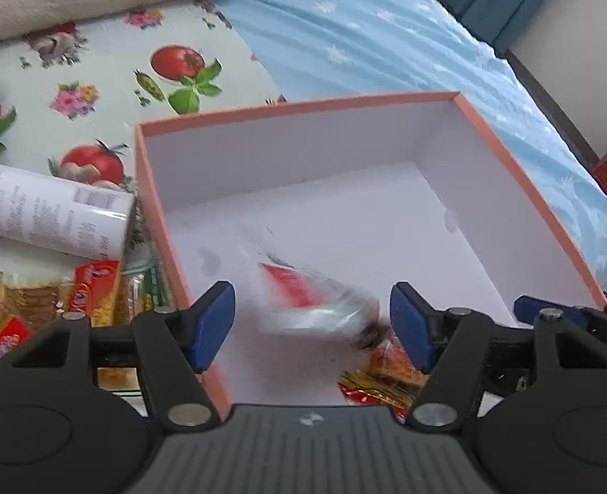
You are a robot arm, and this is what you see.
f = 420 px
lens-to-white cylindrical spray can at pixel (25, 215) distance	268 mm
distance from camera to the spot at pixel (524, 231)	384 mm
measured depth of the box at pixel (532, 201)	367 mm
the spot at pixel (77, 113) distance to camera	374 mm
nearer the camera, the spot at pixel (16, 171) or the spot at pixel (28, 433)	The spot at pixel (28, 433)
